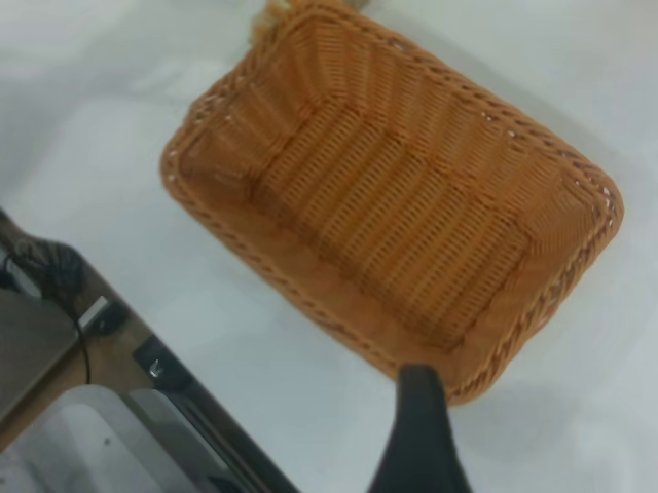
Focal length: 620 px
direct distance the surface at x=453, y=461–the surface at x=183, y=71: 56.8 centimeters.
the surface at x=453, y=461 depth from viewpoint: 8.8 centimeters.
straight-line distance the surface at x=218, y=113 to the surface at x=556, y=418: 35.3 centimeters.
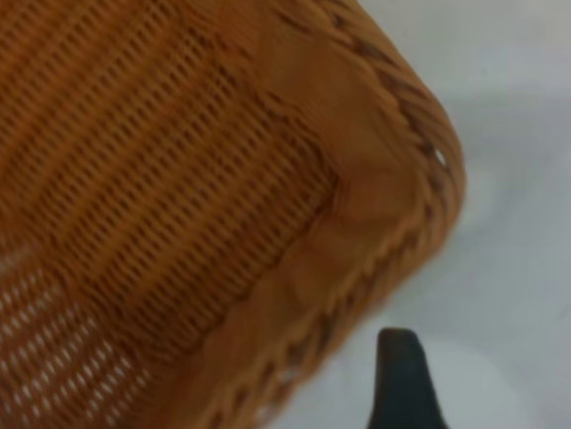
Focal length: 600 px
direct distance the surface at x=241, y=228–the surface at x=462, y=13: 14.1 centimeters.
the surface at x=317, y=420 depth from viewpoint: 29.4 centimeters.
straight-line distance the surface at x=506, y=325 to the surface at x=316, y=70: 14.8 centimeters.
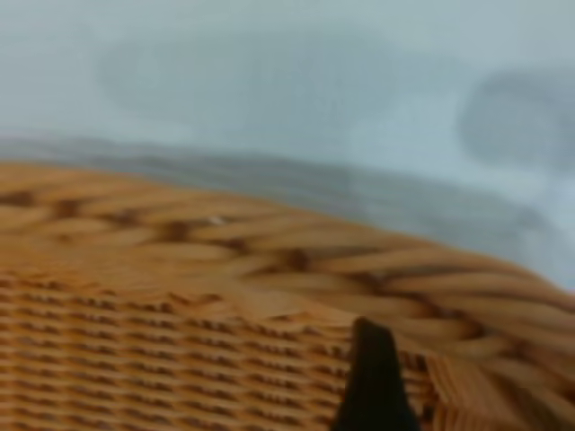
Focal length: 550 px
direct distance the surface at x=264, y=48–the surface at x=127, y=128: 6.1 centimeters.
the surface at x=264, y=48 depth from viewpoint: 18.6 centimeters.
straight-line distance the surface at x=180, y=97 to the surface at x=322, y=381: 11.1 centimeters.
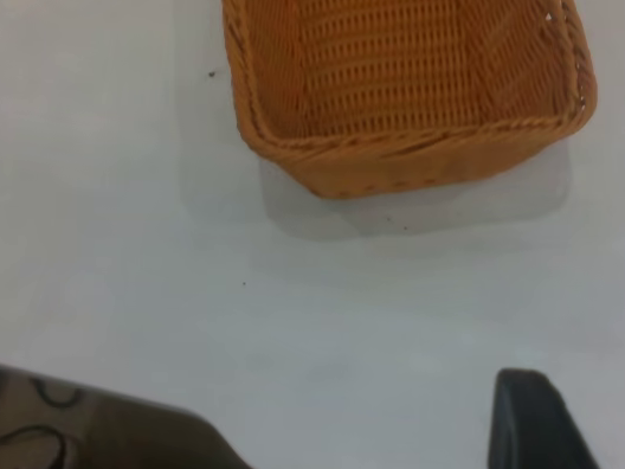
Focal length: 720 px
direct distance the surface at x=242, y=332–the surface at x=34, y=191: 18.4 centimeters.
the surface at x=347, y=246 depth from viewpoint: 46.9 centimeters.
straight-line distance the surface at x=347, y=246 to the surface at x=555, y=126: 15.1 centimeters.
